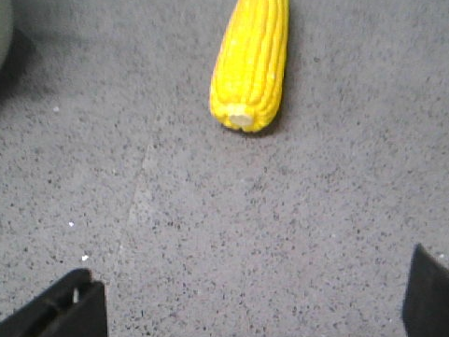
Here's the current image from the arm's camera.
sideways and vertical correction to aim the gripper at the corn @ (x=247, y=77)?
Options: left 0.1 inches, up 0.8 inches | left 0.1 inches, down 0.8 inches
=> left 0.1 inches, up 0.8 inches
how far ahead along the gripper direction is the corn @ (x=247, y=77)
Options: 8.6 inches | 5.7 inches
=> 8.6 inches
